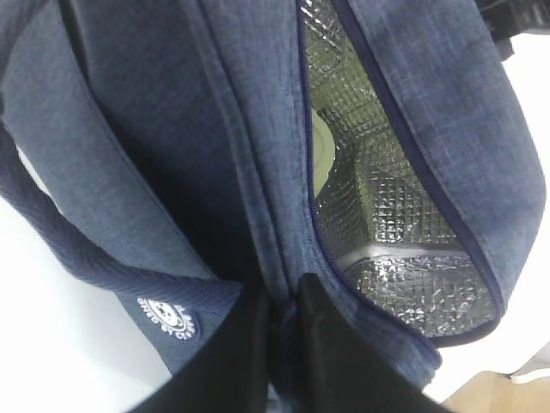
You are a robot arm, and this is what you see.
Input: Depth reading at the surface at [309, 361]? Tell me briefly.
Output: About 7.7 centimetres from the camera.
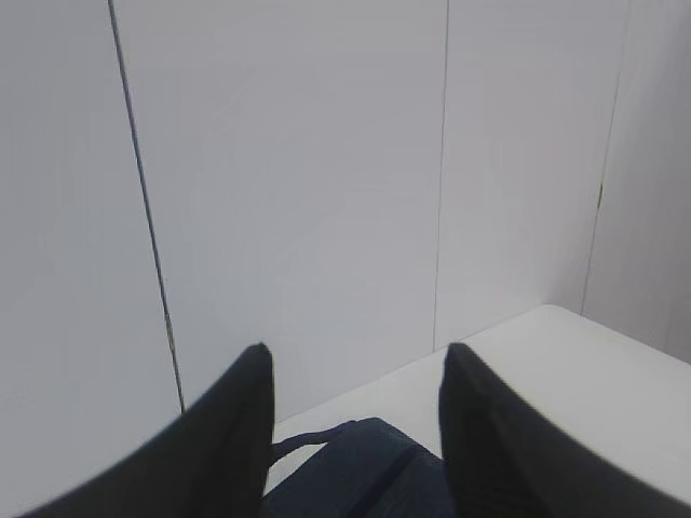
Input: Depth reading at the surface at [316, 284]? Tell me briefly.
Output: About 57.9 centimetres from the camera.
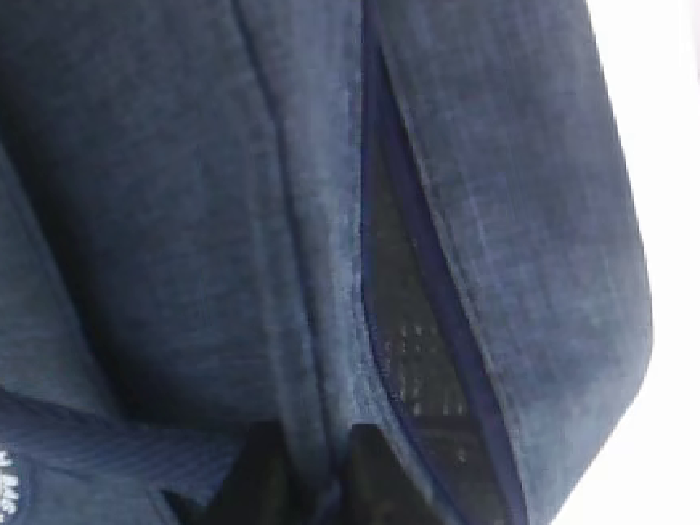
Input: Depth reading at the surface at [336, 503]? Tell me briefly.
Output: About 10.1 centimetres from the camera.
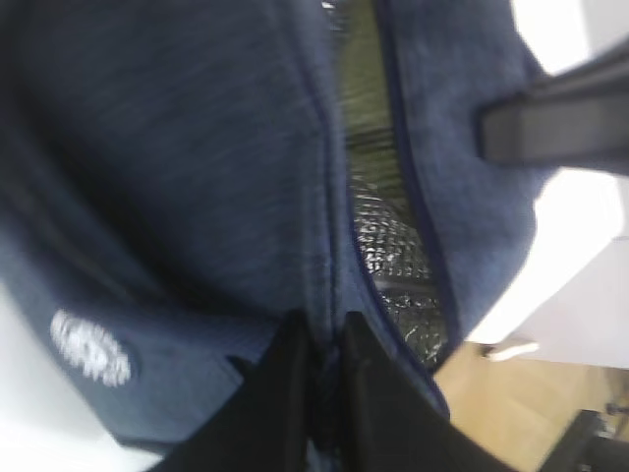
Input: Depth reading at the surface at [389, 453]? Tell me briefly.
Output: About 6.4 centimetres from the camera.
